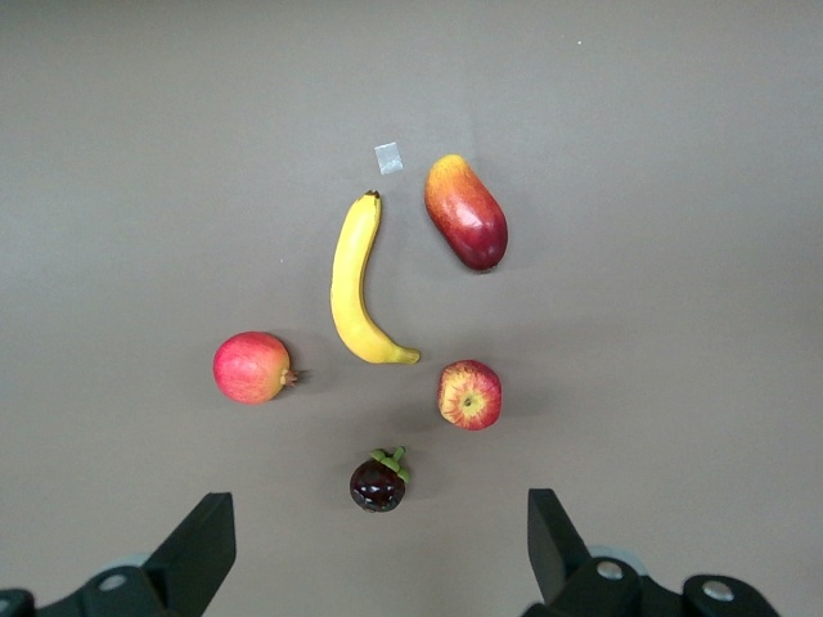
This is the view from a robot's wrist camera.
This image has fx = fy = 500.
[request] Determine whether the apple at pixel (470, 392) is narrower than 1.4 in. Yes or no?
[reply] no
[request] distance the banana at pixel (367, 341) and the apple at pixel (470, 392)
[inches] Reply in plain English.
[reply] Taking depth into account, the banana at pixel (367, 341) and the apple at pixel (470, 392) are 4.8 in apart.
